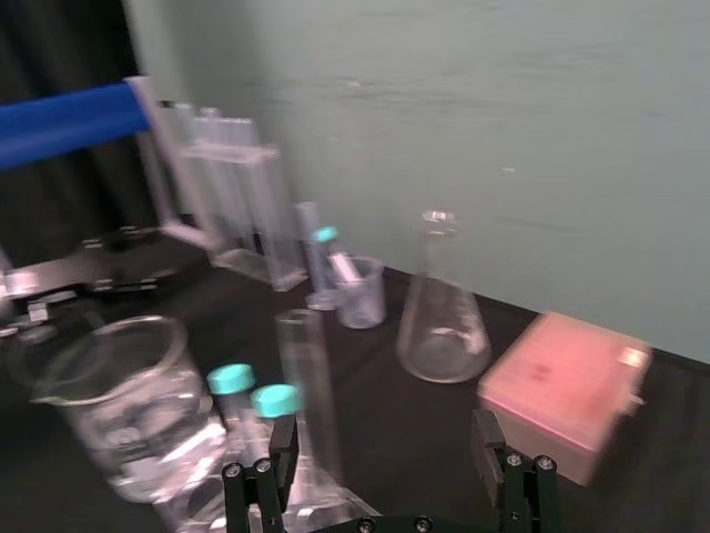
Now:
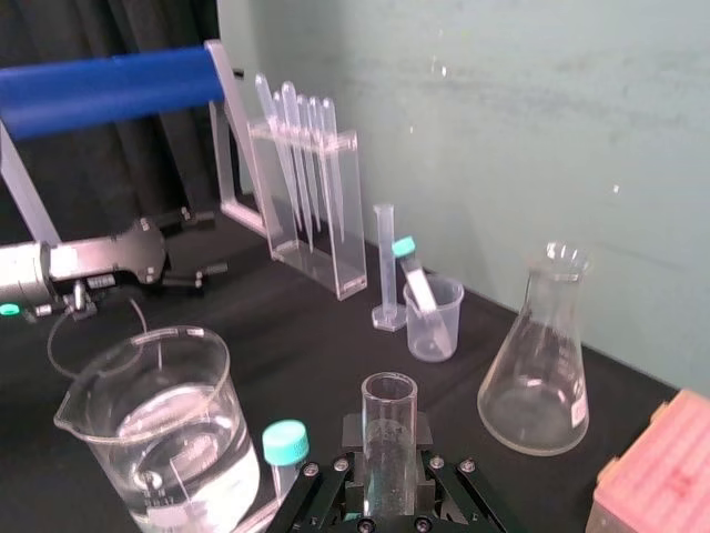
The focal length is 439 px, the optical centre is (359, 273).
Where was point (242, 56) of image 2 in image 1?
[168, 88]
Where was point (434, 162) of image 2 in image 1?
[357, 166]
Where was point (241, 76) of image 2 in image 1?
[168, 106]
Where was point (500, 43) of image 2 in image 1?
[396, 56]
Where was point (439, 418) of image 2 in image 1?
[371, 370]
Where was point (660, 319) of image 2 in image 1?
[560, 275]
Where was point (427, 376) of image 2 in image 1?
[360, 341]
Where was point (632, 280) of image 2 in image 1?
[534, 245]
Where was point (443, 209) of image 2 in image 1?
[371, 207]
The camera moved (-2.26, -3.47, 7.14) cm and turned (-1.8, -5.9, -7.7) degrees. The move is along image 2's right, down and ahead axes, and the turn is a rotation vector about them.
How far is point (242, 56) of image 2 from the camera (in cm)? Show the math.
Same point in image 1: (168, 88)
Lens distortion: small
Without the rotation = (168, 88) rotated by (1.8, 5.9, 7.7) degrees = (244, 58)
Disparity in x = 244 - 242 = 2 px, too small to triangulate
Estimated depth ≈ 130.1 cm
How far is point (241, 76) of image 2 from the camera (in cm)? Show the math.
Same point in image 1: (168, 106)
Lens distortion: small
Without the rotation = (168, 106) rotated by (1.8, 5.9, 7.7) degrees = (241, 76)
Disparity in x = 241 - 241 = 0 px, too small to triangulate
Estimated depth ≈ 126.5 cm
